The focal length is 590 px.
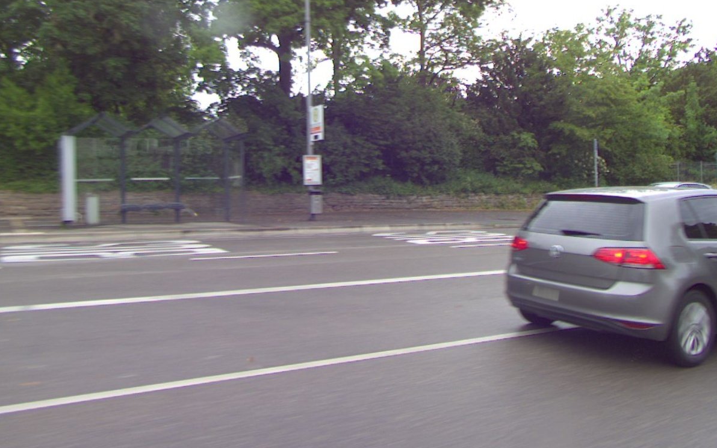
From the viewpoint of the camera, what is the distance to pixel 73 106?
19.0 meters

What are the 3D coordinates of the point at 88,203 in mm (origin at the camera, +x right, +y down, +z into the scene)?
(-7350, -535, 15780)

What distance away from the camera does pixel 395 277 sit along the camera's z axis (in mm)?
9109

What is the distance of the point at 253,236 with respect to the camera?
1434 cm

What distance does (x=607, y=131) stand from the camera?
3148 cm

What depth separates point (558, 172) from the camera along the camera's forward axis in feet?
106

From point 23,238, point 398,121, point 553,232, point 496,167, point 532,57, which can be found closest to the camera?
point 553,232

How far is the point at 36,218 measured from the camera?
1712 centimetres

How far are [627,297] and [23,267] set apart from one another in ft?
27.9

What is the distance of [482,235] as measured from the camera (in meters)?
4.70

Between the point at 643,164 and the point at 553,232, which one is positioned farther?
the point at 643,164

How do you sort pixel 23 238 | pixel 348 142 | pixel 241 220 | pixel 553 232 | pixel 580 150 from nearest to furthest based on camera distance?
pixel 553 232, pixel 23 238, pixel 241 220, pixel 348 142, pixel 580 150

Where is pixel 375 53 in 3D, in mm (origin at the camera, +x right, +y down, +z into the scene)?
(663, -6172, 21951)

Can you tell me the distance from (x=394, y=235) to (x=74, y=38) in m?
12.4

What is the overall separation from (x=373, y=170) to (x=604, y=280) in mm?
24001

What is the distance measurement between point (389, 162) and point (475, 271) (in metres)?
24.2

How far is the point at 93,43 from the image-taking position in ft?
64.0

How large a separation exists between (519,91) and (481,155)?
3.79 metres

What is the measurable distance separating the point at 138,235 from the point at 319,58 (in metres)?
26.6

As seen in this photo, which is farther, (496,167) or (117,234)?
(496,167)

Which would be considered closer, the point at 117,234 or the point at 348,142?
the point at 117,234

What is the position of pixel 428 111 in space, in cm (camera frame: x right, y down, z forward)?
(335, -521, 2835)

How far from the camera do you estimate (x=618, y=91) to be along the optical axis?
3084 cm
